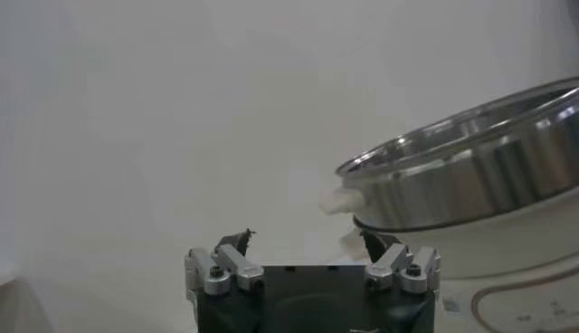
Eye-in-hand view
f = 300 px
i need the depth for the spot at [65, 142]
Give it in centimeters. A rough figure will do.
~59 cm

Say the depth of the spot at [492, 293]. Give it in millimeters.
~263 mm

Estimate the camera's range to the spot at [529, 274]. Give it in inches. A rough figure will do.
~10 in

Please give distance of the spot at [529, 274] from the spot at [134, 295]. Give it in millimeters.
~670 mm

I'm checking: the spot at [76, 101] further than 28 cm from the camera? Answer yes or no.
Yes

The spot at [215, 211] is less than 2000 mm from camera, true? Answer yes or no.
Yes

